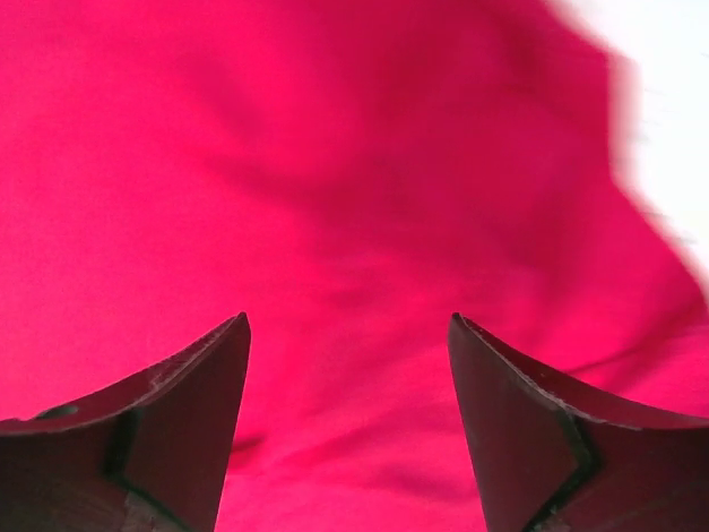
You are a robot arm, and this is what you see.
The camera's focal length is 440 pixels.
Point (388, 83) lies at roughly 15.0cm from the camera.
Point (576, 298) has a depth from the camera of 15.9cm.
The direct distance between point (271, 300) and point (501, 335) works out to 9.7cm.
Point (460, 259) appears at a camera distance of 16.7cm.
The depth at point (501, 335) is 17.4cm.
In the depth comparison of point (271, 300) and point (268, 104), the closer one is point (268, 104).
The segment joining point (631, 374) and point (576, 298) has a length of 3.8cm.
